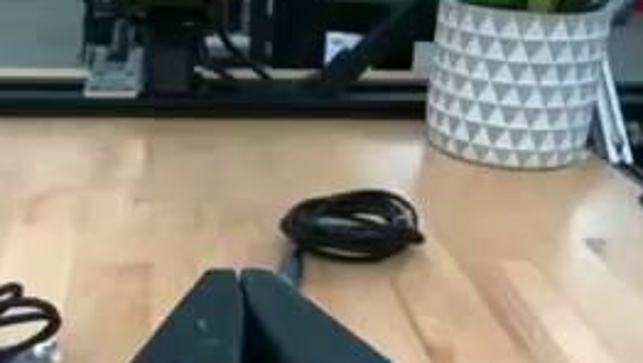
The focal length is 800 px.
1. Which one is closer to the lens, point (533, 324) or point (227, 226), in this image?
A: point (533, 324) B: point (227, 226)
A
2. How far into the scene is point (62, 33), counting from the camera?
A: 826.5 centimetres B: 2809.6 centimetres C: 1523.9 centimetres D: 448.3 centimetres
D
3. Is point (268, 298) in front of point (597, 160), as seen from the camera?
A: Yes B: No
A
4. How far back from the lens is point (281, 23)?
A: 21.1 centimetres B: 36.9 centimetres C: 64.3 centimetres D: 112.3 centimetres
D
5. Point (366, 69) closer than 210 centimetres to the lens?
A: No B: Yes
B
